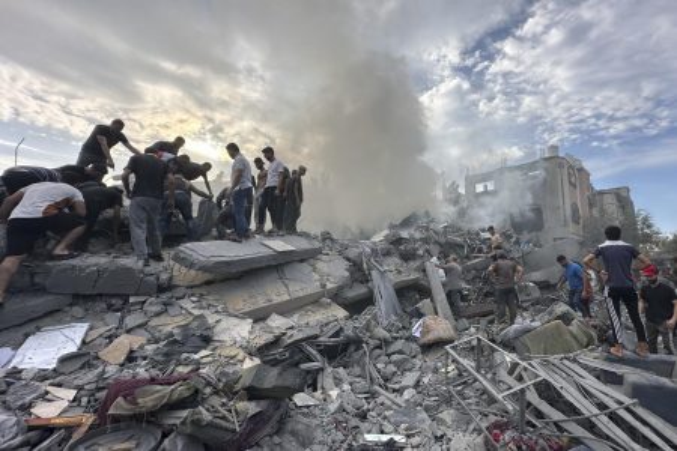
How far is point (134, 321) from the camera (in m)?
4.93
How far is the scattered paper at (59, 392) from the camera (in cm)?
366.1
